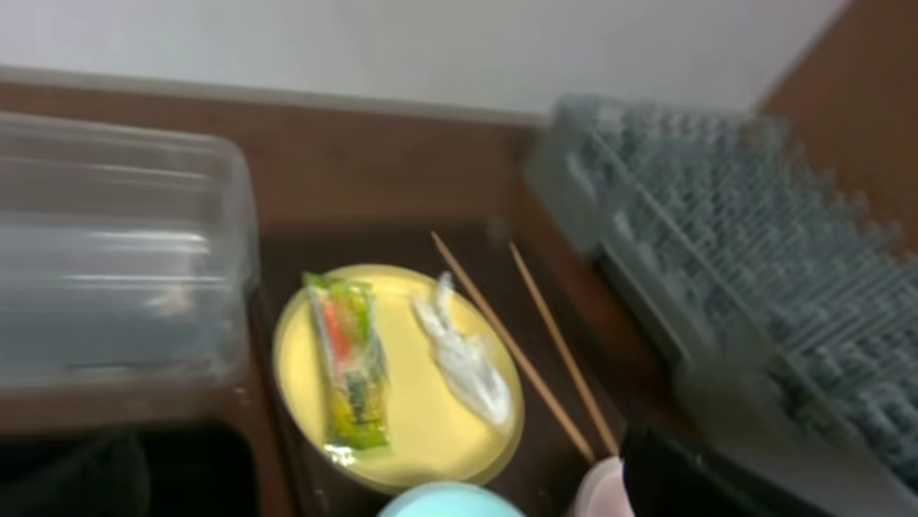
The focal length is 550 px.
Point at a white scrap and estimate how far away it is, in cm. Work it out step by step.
Location: (475, 382)
Edges: (434, 300), (501, 431)
Span in the image = sqrt((501 - 434)^2 + (431 - 300)^2) = 147 px
Real span ≈ 11.7 cm
Depth = focal length * real span / span in the image = 550 * 11.7 / 147 = 43.8 cm
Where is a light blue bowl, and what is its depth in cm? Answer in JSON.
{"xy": [453, 512], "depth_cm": 32.0}
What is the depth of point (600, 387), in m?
0.470
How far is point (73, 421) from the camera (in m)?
0.324
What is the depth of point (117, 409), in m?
0.336
